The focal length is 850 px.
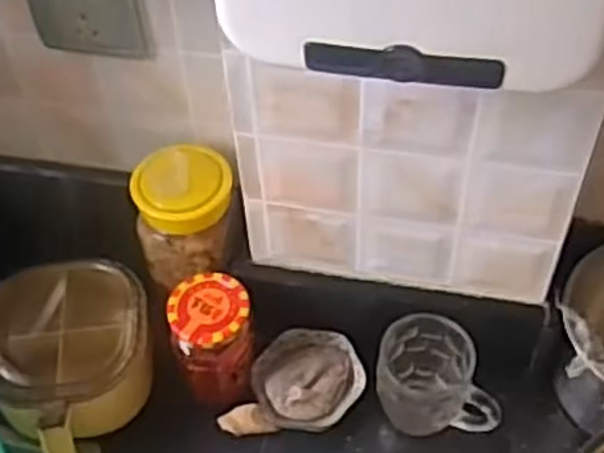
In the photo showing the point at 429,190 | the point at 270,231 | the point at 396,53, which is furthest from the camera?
the point at 270,231

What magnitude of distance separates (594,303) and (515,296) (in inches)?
2.54

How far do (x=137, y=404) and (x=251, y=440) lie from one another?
101 mm

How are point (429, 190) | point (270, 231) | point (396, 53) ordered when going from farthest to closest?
1. point (270, 231)
2. point (429, 190)
3. point (396, 53)

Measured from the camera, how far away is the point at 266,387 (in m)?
0.736

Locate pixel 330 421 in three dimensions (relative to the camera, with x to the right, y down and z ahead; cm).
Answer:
(2.4, 16.4, 72.3)

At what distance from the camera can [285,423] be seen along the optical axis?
728mm

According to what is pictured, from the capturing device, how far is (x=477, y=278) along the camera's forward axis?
68.0cm

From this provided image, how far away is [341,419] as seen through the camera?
0.722 metres

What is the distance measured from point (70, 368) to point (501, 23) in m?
0.462

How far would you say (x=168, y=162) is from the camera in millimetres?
689

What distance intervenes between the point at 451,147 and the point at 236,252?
0.227 meters

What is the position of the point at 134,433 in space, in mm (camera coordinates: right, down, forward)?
(-143, 177, 734)

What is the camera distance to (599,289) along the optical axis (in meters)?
0.685

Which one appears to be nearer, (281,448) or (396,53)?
(396,53)

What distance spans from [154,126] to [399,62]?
36.1 cm

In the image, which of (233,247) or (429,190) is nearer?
(429,190)

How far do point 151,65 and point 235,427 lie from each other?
1.013 ft

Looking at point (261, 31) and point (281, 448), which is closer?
point (261, 31)

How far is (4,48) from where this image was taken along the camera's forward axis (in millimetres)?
701

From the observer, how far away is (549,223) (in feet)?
2.029

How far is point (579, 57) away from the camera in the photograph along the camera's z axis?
40.1 cm

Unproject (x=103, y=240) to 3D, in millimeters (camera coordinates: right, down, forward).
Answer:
(-221, 15, 952)
